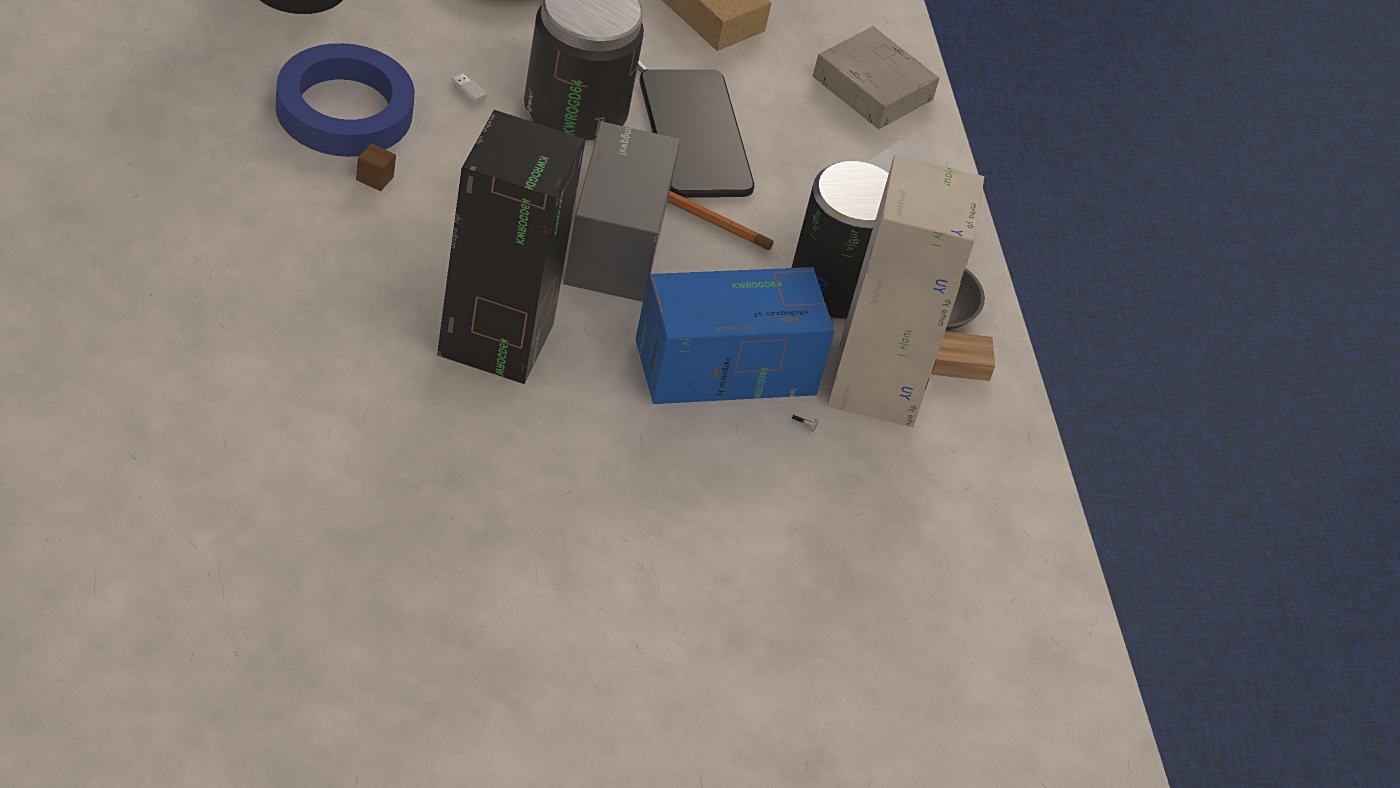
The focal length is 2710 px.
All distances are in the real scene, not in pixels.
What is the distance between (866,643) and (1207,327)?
1.648 metres

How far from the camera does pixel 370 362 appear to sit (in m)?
2.045

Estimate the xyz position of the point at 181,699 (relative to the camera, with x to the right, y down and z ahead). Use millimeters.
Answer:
(-347, 205, 1812)

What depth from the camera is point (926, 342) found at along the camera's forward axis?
2022mm

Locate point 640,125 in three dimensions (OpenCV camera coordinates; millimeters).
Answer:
(-50, -226, 2276)

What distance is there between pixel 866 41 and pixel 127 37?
63.0 cm

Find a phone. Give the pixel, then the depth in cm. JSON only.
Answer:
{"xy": [699, 130], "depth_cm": 227.1}

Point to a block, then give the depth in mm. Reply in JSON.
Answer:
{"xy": [375, 167], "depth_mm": 2155}

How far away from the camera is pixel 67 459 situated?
193.5 centimetres

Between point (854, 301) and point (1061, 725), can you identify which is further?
point (854, 301)

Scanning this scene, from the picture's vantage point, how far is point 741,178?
7.345 ft

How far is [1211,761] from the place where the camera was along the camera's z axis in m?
3.000

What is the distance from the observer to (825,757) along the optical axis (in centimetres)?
186.4

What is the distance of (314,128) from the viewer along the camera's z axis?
7.135ft

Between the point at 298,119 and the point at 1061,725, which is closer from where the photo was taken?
the point at 1061,725

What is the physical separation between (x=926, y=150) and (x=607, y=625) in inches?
23.83

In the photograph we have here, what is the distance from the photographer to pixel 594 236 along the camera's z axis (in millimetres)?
2091

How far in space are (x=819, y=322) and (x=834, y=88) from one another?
0.362 meters

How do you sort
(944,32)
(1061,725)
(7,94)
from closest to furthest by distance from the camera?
(1061,725)
(7,94)
(944,32)
